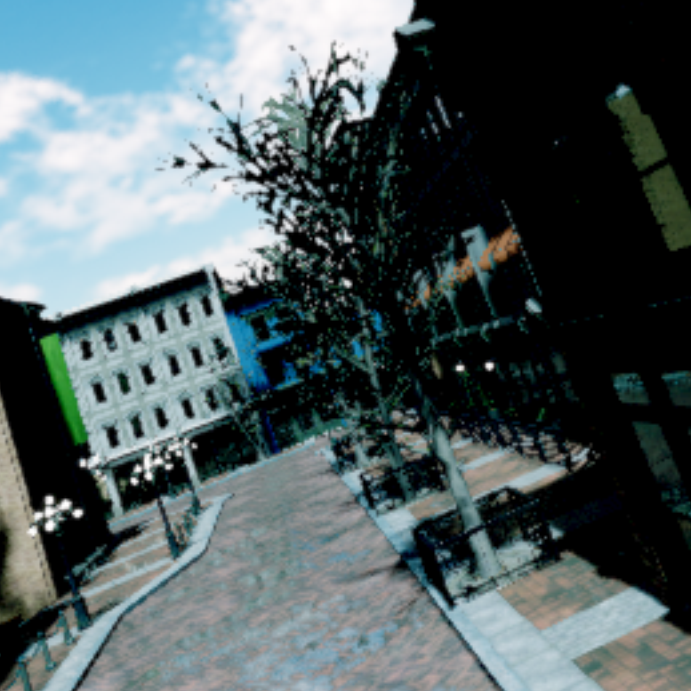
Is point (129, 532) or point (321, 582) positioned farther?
point (129, 532)

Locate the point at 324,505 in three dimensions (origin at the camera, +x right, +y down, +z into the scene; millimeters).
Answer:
(-643, 5313, 31684)

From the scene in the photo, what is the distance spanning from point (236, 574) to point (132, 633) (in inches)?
125

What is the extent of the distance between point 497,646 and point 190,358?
49.1 m

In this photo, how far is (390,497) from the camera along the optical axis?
26745 millimetres

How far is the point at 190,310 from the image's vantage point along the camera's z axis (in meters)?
60.2

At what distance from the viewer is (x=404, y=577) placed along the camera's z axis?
18.6 meters

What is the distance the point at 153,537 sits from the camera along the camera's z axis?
4089 centimetres

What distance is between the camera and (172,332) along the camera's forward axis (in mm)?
59956

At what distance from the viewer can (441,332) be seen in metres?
36.6

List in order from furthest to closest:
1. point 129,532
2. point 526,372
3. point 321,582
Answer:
1. point 129,532
2. point 526,372
3. point 321,582

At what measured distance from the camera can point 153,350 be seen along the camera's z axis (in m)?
59.7

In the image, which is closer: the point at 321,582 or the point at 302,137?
the point at 302,137

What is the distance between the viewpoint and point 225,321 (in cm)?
6034

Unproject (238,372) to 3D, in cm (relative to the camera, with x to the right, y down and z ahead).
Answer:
(-712, 139, 6034)

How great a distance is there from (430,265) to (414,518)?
1598 centimetres

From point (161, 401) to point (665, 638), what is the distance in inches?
2029

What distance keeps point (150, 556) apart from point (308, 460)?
14.8 meters

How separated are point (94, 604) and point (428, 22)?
78.1ft

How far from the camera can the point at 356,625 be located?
16840mm

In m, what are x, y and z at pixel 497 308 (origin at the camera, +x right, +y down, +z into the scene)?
(4.78, -1.26, 26.66)

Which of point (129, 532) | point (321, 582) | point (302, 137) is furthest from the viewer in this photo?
point (129, 532)
